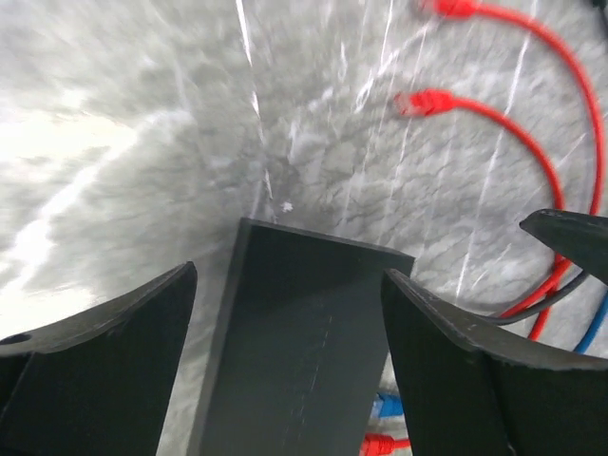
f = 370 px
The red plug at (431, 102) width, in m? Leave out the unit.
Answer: 0.015
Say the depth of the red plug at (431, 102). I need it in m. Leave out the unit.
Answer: 0.228
